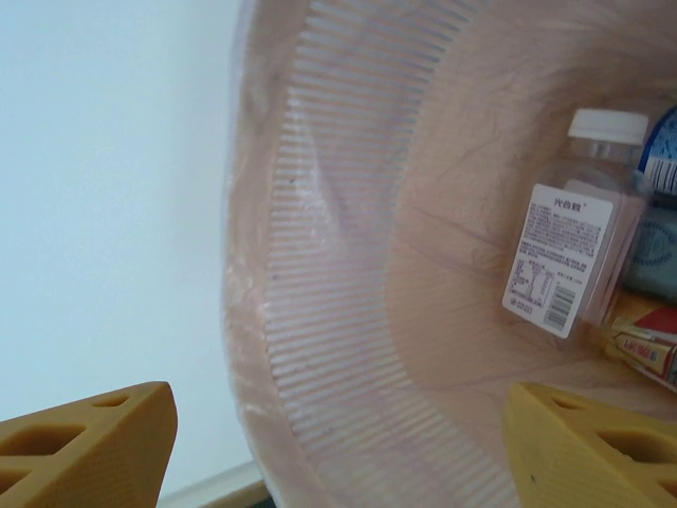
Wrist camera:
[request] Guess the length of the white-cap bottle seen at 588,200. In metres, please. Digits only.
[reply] 0.143
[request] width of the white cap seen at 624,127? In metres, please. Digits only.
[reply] 0.018
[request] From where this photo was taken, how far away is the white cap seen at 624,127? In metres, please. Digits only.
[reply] 0.247
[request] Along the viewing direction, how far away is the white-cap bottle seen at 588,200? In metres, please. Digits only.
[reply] 0.250
